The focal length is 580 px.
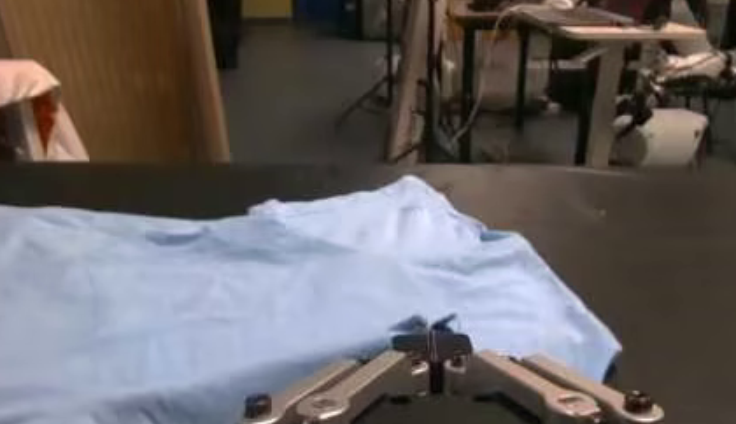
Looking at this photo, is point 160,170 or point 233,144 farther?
point 233,144

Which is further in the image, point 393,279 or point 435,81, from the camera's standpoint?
point 435,81

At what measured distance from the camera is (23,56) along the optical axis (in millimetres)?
1761

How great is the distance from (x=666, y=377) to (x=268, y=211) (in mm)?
312

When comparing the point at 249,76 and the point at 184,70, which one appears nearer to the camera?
the point at 184,70

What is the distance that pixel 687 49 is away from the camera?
186.8 centimetres

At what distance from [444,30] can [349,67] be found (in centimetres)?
271.2

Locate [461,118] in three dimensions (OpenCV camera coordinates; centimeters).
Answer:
(37.5, -37.4, 227.8)

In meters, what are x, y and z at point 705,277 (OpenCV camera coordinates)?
(0.239, 0.046, 0.393)

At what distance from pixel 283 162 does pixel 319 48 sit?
119.42 inches

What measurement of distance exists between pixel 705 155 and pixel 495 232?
115.80 inches

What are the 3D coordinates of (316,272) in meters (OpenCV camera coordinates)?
(-0.035, 0.042, 0.402)

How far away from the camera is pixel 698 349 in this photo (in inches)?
12.84

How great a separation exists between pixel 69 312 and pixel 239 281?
0.10m

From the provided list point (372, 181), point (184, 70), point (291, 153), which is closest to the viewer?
point (372, 181)

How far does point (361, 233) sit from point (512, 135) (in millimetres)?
2993

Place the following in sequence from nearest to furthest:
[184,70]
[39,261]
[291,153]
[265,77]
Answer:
[39,261] → [184,70] → [291,153] → [265,77]

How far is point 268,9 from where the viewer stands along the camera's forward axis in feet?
21.52

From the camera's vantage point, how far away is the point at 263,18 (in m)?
6.60

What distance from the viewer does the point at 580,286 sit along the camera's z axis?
1.271 feet

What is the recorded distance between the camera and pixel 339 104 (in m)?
3.96

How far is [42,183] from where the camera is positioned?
0.57 metres

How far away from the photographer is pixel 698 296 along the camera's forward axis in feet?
1.22
